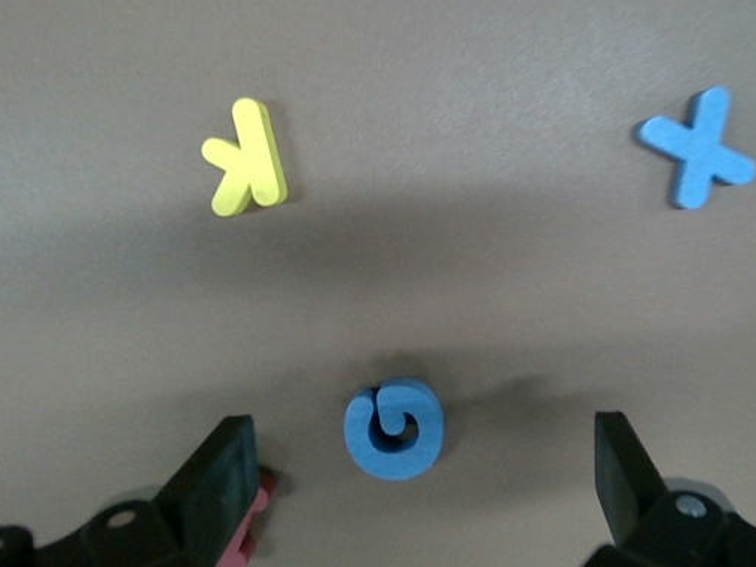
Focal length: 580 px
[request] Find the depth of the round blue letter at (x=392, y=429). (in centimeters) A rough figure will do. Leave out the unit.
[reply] 18
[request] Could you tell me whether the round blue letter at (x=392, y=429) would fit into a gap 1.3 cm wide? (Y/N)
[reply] N
